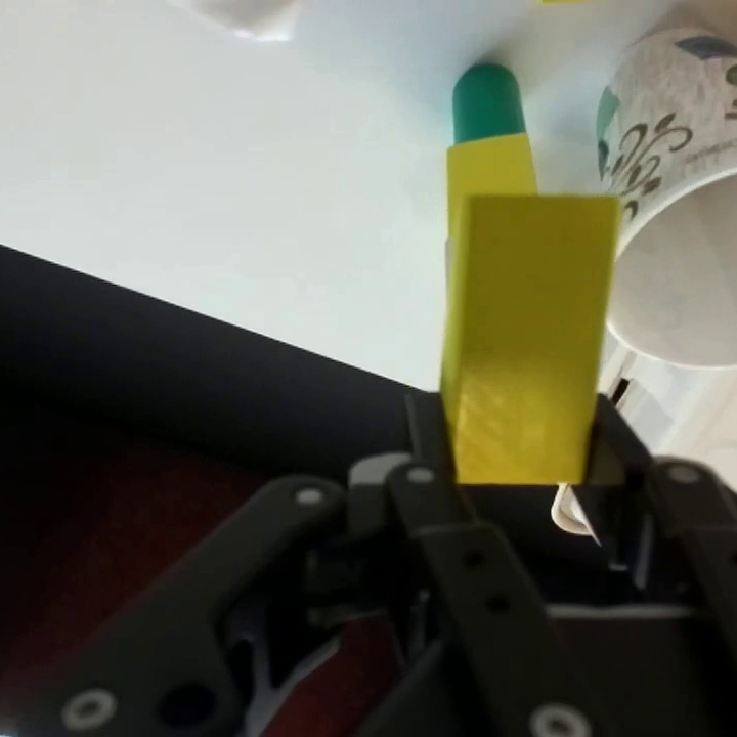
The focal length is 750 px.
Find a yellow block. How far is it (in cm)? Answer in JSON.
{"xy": [537, 242], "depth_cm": 14.2}
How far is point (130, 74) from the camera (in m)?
0.32
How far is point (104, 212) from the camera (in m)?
0.38
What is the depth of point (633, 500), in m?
0.13
